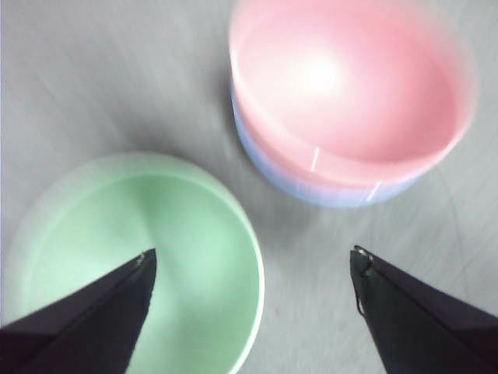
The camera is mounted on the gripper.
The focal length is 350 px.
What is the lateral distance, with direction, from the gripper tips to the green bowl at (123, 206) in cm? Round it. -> left: 9 centimeters
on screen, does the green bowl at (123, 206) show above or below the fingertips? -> above
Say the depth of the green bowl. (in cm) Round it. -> around 24 centimeters
